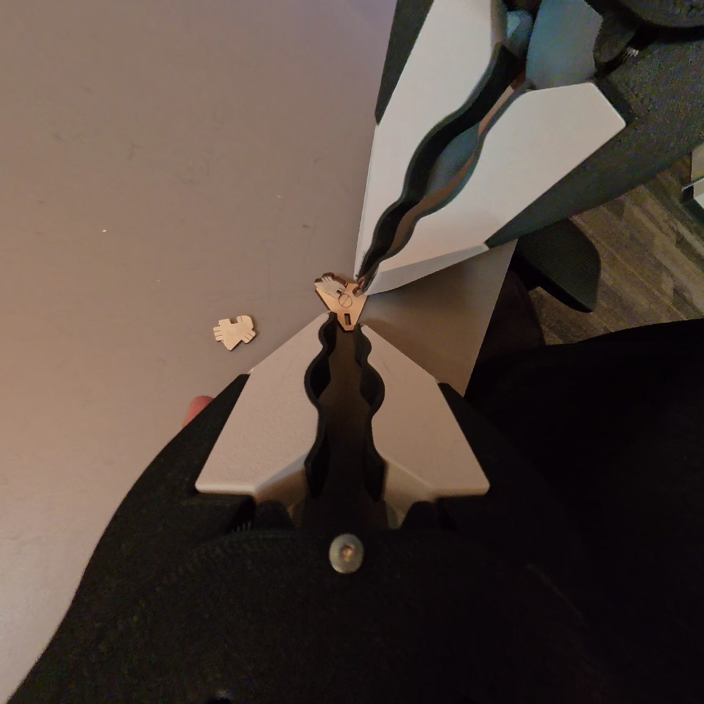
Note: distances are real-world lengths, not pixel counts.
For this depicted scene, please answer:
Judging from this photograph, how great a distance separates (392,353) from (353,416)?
0.051 m

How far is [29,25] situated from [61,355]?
15.0 cm

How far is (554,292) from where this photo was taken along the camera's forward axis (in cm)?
33.9

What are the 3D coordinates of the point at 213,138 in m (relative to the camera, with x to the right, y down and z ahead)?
(-0.071, -0.109, 0.150)

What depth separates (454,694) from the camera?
0.037 meters

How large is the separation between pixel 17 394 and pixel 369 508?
143 millimetres

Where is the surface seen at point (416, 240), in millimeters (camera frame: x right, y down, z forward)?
(25, -43, 113)

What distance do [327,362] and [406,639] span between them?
2.90 inches

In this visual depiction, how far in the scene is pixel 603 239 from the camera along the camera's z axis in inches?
63.68

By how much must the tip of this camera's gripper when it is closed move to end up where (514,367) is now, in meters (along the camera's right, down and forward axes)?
(0.120, 0.026, 0.065)

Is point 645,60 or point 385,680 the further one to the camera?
point 645,60

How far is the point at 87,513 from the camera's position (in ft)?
0.337

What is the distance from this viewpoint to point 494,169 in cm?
8.9

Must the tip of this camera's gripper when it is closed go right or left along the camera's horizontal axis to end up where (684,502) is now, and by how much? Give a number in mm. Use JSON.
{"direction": "right", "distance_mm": 146}

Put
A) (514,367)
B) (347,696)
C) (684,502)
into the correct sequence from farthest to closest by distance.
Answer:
1. (514,367)
2. (684,502)
3. (347,696)

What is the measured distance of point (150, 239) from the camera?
130mm

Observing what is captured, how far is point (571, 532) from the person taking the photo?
0.057 meters

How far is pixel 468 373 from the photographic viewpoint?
0.585ft

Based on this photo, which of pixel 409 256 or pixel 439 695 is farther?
pixel 409 256

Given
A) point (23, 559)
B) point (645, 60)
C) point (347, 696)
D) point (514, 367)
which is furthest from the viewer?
point (514, 367)

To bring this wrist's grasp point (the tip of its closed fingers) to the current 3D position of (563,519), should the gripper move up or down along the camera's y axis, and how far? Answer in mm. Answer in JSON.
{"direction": "down", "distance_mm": 48}

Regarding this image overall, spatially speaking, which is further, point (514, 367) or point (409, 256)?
point (514, 367)

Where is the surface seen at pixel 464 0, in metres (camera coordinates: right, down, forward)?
(0.030, -0.094, 0.079)

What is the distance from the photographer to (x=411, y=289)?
176 mm

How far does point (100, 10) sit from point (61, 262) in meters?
0.133

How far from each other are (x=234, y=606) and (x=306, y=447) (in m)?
0.033

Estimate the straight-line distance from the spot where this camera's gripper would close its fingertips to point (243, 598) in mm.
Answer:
121
